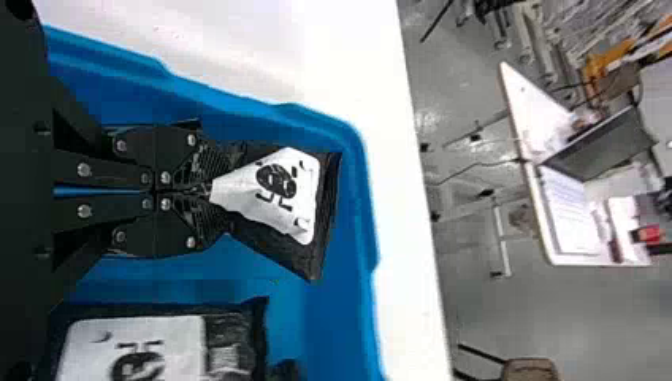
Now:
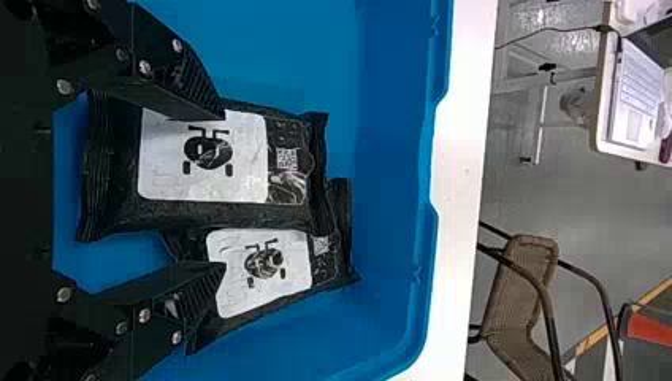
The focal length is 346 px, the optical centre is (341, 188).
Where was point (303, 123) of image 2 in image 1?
[243, 313]
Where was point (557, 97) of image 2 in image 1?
[505, 215]
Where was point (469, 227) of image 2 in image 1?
[442, 380]
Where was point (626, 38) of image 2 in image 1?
[542, 165]
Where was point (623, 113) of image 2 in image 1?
[564, 226]
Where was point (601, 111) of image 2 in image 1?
[543, 228]
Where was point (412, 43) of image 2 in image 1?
[341, 221]
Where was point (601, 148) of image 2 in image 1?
[556, 261]
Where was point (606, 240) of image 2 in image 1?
[604, 346]
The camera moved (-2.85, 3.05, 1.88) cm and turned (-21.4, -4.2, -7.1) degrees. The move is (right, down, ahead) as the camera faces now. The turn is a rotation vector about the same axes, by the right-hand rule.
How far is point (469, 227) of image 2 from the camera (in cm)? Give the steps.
Match in image 1: (442, 380)
Lens distortion: small
Corrected for the turn = (442, 380) rotated by (21.4, 4.2, 7.1) degrees = (441, 248)
Shift in x = 441 - 469 = -28 px
Pixels from centre = 441 - 341 = 100 px
Depth = (focal length * move right - pixels from centre * move ahead) / shift = (346 * (-2.85) - 100 * 1.88) / (-28) = (-986.1 - 188) / (-28) = -1174.1 / (-28) = 41.9 cm
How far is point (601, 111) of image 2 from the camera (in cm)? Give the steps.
Match in image 1: (543, 228)
Lens distortion: small
Corrected for the turn = (543, 228) rotated by (21.4, 4.2, 7.1) degrees = (583, 124)
Shift in x = 583 - 601 = -18 px
Pixels from centre = 583 - 341 = 242 px
Depth = (focal length * move right - pixels from centre * move ahead) / shift = (346 * (-2.85) - 242 * 1.88) / (-18) = (-986.1 - 454.96) / (-18) = -1441.06 / (-18) = 80.1 cm
